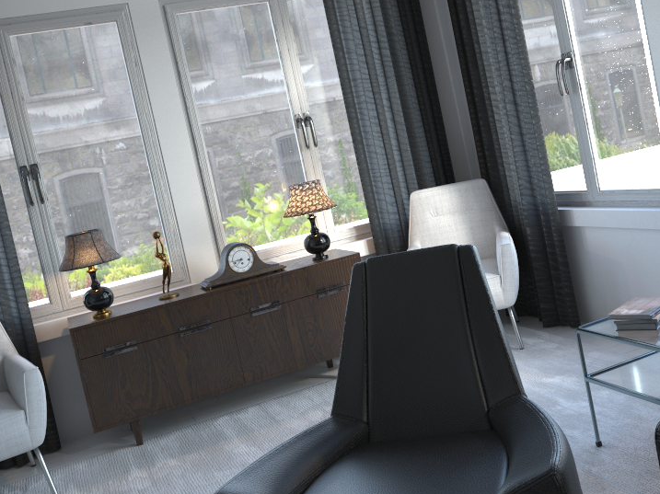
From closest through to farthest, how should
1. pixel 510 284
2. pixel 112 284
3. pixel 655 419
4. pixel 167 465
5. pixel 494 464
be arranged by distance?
pixel 494 464, pixel 655 419, pixel 167 465, pixel 510 284, pixel 112 284

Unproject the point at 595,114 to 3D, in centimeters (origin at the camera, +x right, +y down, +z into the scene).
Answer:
(126, -63, 378)

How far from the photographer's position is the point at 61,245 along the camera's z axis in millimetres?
4159

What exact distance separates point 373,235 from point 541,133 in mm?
1101

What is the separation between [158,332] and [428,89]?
2041 millimetres

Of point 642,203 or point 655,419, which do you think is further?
point 642,203

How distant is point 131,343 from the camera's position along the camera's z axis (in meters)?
3.78

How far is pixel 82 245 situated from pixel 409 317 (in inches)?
77.5

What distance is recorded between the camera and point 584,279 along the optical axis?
13.4 feet

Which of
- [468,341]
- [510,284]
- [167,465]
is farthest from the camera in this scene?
[510,284]

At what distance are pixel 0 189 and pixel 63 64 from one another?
0.70 metres

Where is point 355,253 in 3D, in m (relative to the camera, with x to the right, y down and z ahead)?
(0.13, 0.03, 4.11)

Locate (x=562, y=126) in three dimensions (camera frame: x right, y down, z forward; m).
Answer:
(1.18, -0.61, 4.05)

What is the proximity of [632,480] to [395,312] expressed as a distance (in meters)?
0.89

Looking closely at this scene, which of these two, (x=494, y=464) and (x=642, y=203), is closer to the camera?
(x=494, y=464)

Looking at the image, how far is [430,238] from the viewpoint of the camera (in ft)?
14.7

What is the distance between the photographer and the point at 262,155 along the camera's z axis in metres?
4.46

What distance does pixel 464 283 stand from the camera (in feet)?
7.46

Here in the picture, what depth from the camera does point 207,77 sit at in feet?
14.2

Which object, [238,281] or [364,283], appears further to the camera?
[238,281]

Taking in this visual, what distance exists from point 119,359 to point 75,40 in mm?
1614

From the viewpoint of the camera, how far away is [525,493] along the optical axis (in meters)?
1.65

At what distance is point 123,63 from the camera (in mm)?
4203
